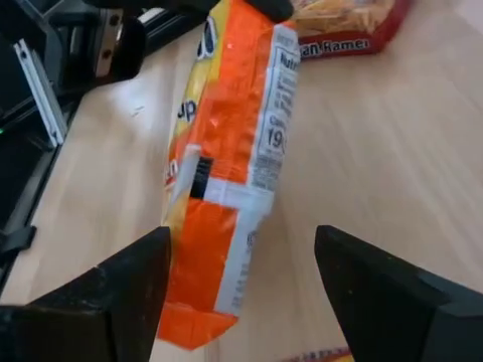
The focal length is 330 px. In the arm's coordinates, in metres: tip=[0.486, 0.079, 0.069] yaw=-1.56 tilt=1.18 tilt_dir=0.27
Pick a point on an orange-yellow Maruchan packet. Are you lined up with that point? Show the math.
Orange-yellow Maruchan packet: pixel (232, 122)
Spot straight below the gripper: (242, 238)
Offset right in the picture ≈ 0.012 m, ignoring height (the point only appears left of the landing spot because of the viewpoint)
Offset up in the picture ≈ 0.026 m
Picture right, in the arm's axes = (cos(yaw), sin(yaw)) = (cos(-1.56), sin(-1.56)) = (0.011, -1.000)
Picture up, in the arm's axes = (-sin(yaw), cos(yaw)) = (1.000, 0.011)
Move = offset right × picture right + offset up × picture up = 0.012 × (0.011, -1.000) + 0.026 × (1.000, 0.011) = (0.026, -0.012) m
Goal = tip + move = (0.486, 0.079) + (0.026, -0.012) = (0.512, 0.067) m
Distance to move = √(0.026² + (-0.012)²) = 0.029 m
Lined up (within 0.02 m)? 0.029 ≥ 0.02, so no
